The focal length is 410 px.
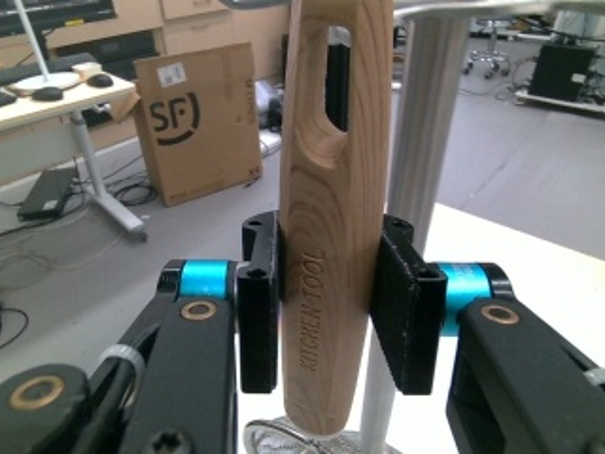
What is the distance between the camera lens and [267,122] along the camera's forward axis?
2463 millimetres

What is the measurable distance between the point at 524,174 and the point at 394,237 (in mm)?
2332

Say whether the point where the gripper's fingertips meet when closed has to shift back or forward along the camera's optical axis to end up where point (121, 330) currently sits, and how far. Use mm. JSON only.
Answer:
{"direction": "forward", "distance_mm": 1175}

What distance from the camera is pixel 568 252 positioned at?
640mm

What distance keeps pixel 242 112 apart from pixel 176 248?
0.700 m

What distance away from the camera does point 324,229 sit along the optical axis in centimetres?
8.9

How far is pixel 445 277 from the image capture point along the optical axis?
7.8 cm

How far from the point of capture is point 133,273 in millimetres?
1508

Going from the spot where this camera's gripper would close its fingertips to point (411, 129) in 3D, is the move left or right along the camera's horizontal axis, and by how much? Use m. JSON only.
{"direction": "right", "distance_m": 0.033}

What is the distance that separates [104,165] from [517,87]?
2.904 m

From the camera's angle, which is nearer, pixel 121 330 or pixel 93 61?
pixel 121 330

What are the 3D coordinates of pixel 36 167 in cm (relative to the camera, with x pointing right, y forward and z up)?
(-109.4, 163.1, 24.6)

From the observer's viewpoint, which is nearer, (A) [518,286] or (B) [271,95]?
(A) [518,286]

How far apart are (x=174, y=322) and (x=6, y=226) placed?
6.972 ft

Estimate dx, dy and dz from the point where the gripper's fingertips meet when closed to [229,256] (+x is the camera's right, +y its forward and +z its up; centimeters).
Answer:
(-29.1, 148.1, -10.7)

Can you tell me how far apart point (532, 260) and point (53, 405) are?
68.5 cm

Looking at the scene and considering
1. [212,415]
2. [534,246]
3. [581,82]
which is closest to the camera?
[212,415]

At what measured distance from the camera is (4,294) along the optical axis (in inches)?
55.90

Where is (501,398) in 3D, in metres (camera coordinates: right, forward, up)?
(0.028, 0.058, -0.024)

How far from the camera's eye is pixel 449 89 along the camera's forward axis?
136 mm

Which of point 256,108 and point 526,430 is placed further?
point 256,108

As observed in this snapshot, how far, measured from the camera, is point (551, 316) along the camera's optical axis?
531mm

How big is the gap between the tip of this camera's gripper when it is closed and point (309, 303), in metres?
0.021

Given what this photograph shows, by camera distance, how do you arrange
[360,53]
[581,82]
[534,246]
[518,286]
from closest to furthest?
[360,53] → [518,286] → [534,246] → [581,82]

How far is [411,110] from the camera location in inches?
5.57

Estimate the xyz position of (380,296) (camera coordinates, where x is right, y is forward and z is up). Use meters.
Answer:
(0.018, 0.094, -0.016)

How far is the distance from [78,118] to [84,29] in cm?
78.9
